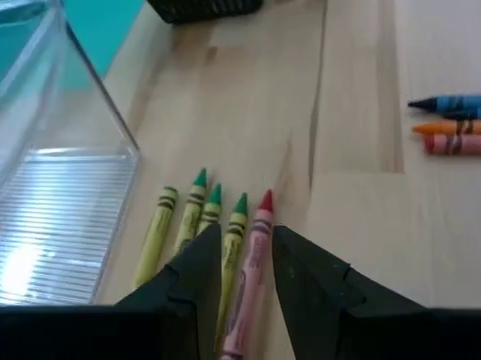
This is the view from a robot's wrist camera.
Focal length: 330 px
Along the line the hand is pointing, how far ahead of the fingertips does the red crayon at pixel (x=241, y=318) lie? 0.017 metres
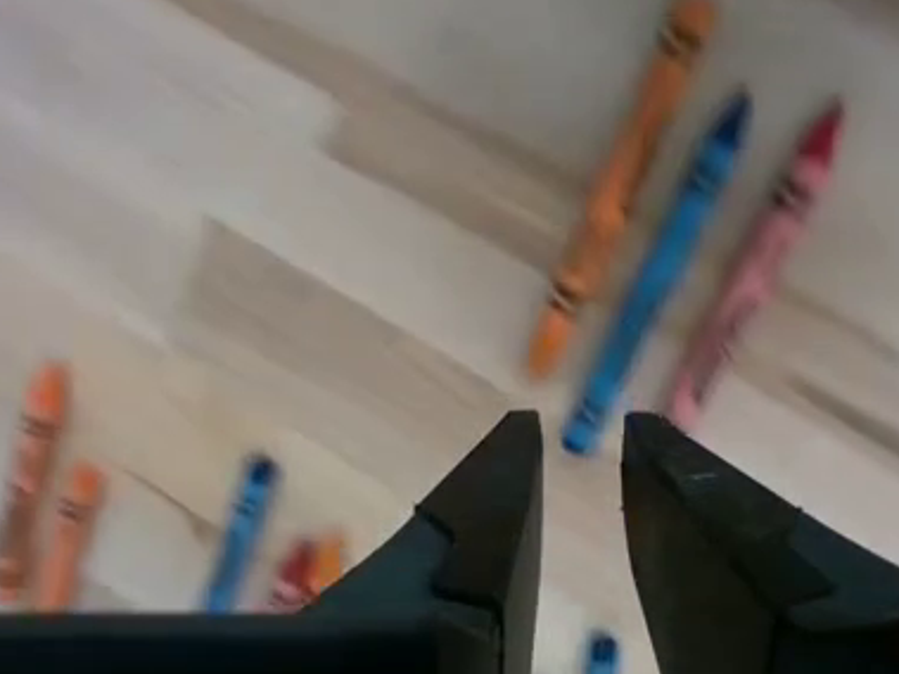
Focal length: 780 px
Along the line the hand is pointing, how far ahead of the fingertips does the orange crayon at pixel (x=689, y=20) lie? 0.076 metres
